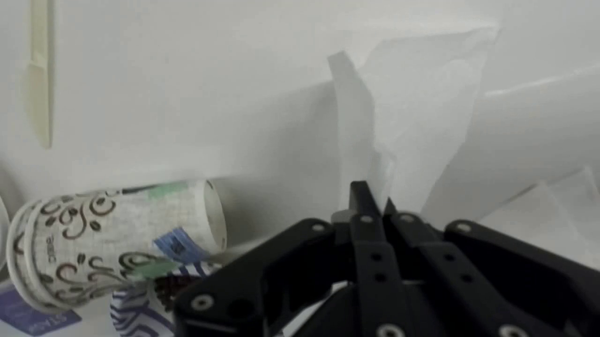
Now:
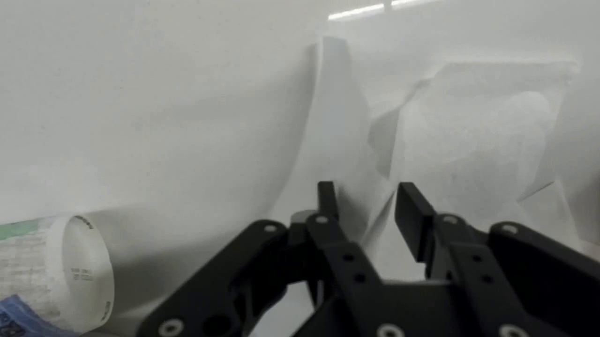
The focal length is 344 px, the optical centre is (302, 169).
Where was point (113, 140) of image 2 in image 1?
[229, 130]
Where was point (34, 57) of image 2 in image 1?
[186, 77]
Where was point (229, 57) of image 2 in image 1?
[311, 72]
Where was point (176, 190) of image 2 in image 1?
[269, 165]
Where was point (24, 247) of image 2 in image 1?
[182, 199]
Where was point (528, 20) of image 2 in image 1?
[558, 34]
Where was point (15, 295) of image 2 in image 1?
[180, 226]
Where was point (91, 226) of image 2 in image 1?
[212, 187]
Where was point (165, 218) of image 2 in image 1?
[260, 184]
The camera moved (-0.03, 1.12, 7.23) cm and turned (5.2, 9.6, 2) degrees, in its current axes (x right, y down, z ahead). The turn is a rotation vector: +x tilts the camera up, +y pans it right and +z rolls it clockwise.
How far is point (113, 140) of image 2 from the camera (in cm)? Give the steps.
In image 1: (229, 130)
Lens distortion: small
With the camera's turn undone = (229, 130) rotated by (-5.2, -9.6, -2) degrees = (166, 164)
Disparity in x = 166 − 113 = 53 px
Pixels from centre = 166 − 302 = -136 px
Depth = (focal length × move right − pixels from centre × move ahead) ÷ disparity = (344 × (-0.03) − (-136) × 7.23) ÷ 53 = (-10.32 − (-983.28)) ÷ 53 = 972.96 ÷ 53 = 18.4 cm
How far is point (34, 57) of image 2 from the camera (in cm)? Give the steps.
In image 1: (186, 77)
Lens distortion: small
With the camera's turn undone = (186, 77) rotated by (-5.2, -9.6, -2) degrees = (118, 110)
Disparity in x = 118 − 34 = 84 px
Pixels from centre = 118 − 302 = -184 px
Depth = (focal length × move right − pixels from centre × move ahead) ÷ disparity = (344 × (-0.03) − (-184) × 7.23) ÷ 84 = (-10.32 − (-1330.32)) ÷ 84 = 1320 ÷ 84 = 15.7 cm
